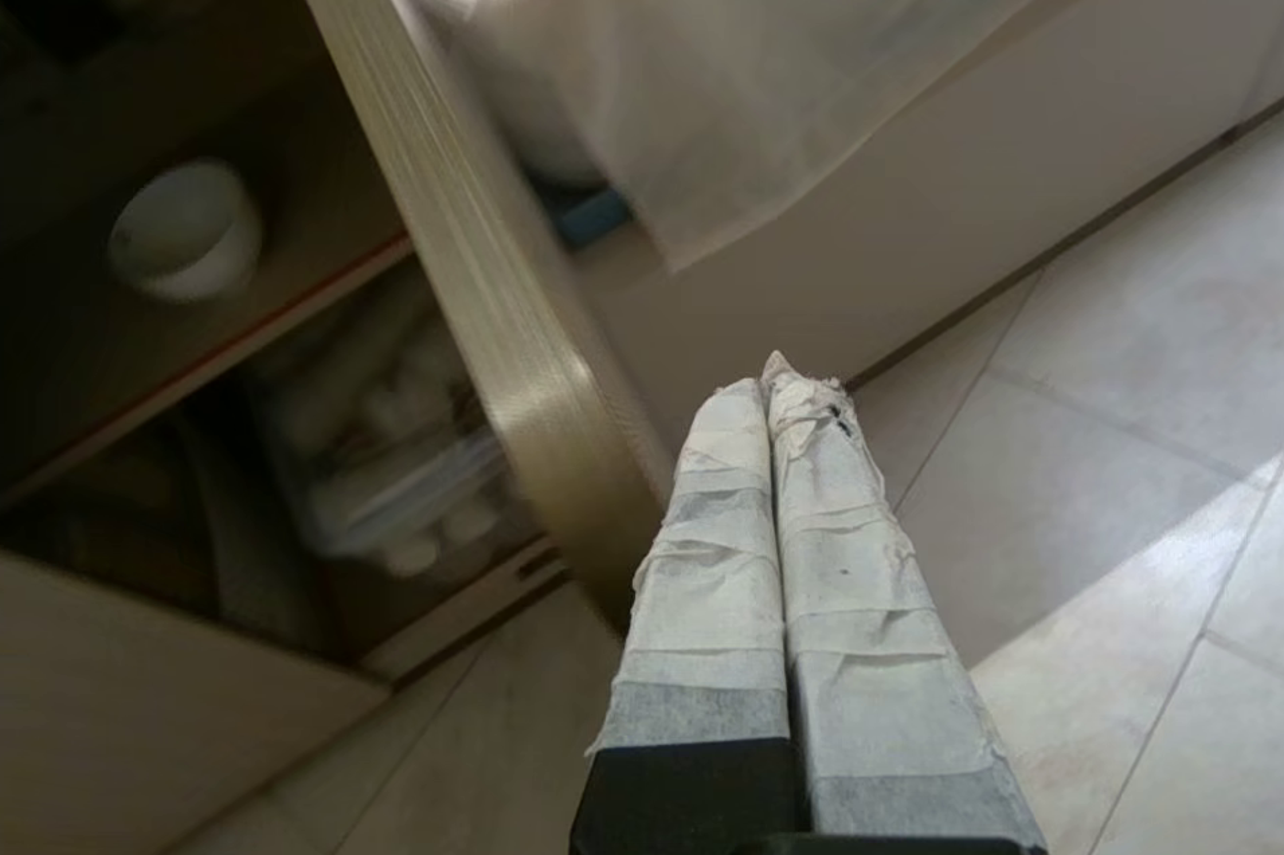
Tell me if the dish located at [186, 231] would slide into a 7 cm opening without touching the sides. no
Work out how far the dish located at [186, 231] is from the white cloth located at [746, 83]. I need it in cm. approx. 46.8 cm
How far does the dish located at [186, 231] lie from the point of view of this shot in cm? approx. 69.9 cm
